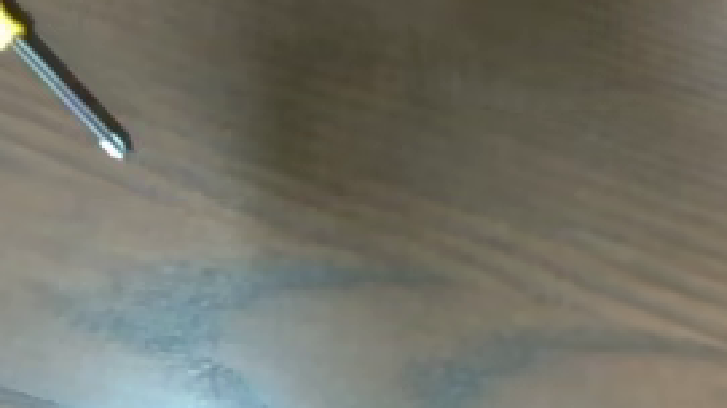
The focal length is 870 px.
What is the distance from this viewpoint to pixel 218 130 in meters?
0.287

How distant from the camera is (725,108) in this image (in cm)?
29.8

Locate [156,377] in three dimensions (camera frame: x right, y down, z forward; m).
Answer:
(-0.065, 0.055, 0.282)

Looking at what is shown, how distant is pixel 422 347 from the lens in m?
0.288

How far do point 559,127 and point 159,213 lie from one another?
0.445ft

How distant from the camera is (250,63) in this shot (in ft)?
0.946

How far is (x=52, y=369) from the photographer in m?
0.280

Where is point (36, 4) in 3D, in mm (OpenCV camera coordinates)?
(-106, -65, 285)

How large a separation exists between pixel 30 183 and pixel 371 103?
11.2cm

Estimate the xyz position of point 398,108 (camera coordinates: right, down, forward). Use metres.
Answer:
(0.012, -0.032, 0.291)

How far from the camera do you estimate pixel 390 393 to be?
28.6 centimetres

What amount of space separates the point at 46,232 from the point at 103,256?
19 millimetres

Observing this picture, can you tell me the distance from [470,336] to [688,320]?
2.97 inches

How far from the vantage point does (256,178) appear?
0.941 ft

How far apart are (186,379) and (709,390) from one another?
0.571ft

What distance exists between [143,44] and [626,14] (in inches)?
6.47

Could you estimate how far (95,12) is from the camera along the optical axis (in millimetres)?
286

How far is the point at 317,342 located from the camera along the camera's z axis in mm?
286
